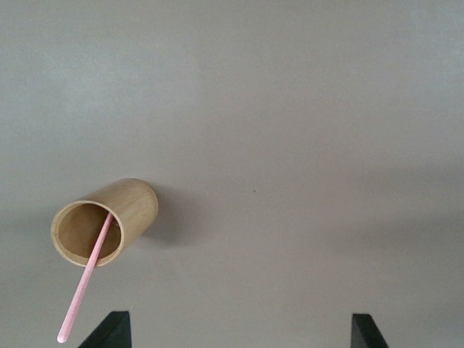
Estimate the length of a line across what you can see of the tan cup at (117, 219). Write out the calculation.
Physical size ~ 13.8 cm
Edge pixels: (56, 248), (157, 201)
Size in pixels = sqrt((157 - 56)**2 + (248 - 201)**2) = 111 px
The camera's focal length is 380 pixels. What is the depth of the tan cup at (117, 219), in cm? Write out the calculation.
Distance = focal length * physical size / size in pixels = 380 * 13.8 / 111 = 47.2 cm
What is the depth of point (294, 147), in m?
0.515
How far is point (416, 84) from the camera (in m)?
0.494
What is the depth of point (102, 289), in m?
0.566
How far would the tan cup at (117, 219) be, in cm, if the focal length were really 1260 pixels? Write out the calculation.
Distance = focal length * physical size / size in pixels = 1260 * 13.8 / 111 = 156.6 cm
